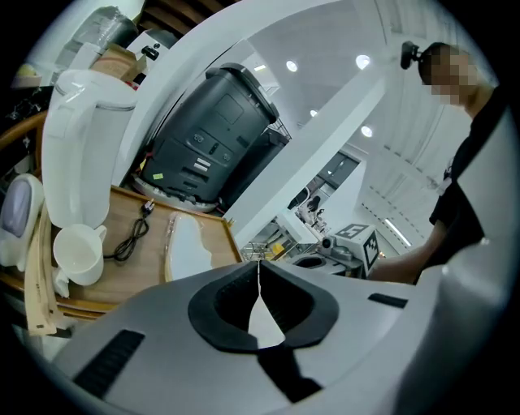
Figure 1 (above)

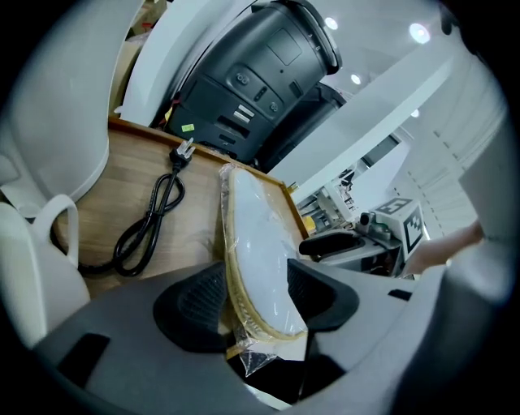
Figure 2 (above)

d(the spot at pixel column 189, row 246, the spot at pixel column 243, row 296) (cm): 8.0
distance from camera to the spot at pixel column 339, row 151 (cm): 53.3
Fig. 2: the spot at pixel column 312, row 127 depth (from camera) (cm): 84.5
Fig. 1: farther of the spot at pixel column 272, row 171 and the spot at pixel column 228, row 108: spot at pixel column 272, row 171
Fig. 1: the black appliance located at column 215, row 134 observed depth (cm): 66.4
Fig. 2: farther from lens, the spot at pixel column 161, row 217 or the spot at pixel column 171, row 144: spot at pixel column 171, row 144
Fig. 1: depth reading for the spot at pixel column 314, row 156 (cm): 70.1
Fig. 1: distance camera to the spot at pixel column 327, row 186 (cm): 560.8
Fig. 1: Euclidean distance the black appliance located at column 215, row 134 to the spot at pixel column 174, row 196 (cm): 50.0
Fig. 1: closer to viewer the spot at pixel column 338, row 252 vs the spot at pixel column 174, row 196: spot at pixel column 338, row 252
